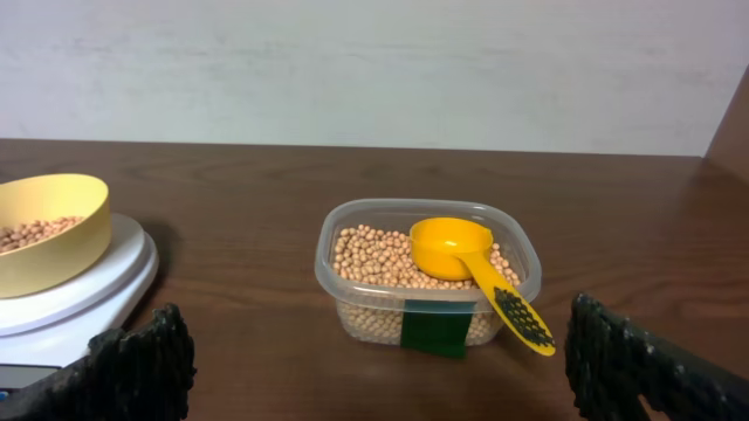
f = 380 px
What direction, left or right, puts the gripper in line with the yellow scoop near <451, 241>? It's right for the yellow scoop near <451, 241>.
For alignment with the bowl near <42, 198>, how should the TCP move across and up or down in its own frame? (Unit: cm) The gripper should go 28.7 cm to the left and 5.6 cm down.
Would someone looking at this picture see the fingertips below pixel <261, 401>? No.
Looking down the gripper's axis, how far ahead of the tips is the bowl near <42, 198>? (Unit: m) 0.227 m more.
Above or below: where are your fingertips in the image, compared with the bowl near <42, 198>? The fingertips appear below the bowl near <42, 198> in the image.
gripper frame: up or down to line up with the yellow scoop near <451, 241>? Go down.
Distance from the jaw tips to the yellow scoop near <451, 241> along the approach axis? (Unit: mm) 203 mm ahead.
